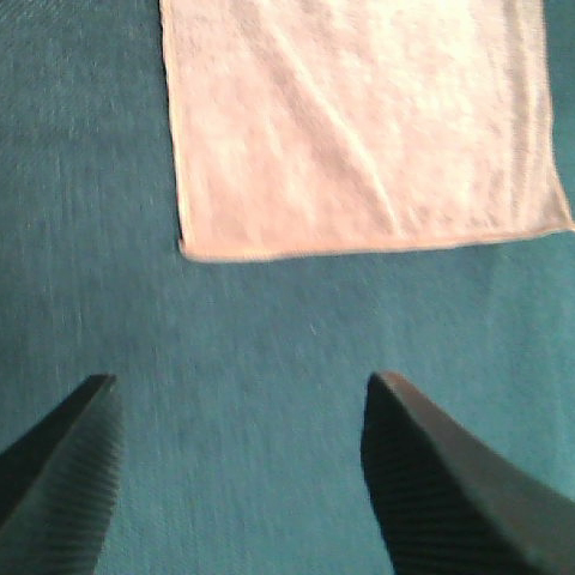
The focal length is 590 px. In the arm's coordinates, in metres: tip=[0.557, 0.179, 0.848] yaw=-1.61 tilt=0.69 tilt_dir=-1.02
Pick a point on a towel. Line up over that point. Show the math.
Towel: at (358, 120)
Spot straight below the gripper: (53, 343)
Gap right in the image ≈ 0.169 m
Gap up in the image ≈ 0.109 m
Image right, in the arm's axes = (cos(yaw), sin(yaw)) = (cos(-1.61), sin(-1.61)) = (-0.039, -0.999)
Image up, in the arm's axes = (-sin(yaw), cos(yaw)) = (0.999, -0.039)
Move = gap right · image right + gap up · image up = 0.169 · (-0.039, -0.999) + 0.109 · (0.999, -0.039) = (0.102, -0.173) m
Goal = tip + move = (0.557, 0.179) + (0.102, -0.173) = (0.659, 0.006) m
Length of the move = √(0.102² + (-0.173)²) = 0.201 m
Lined up to begin with (within 0.02 m)? 0.201 ≥ 0.02, so no
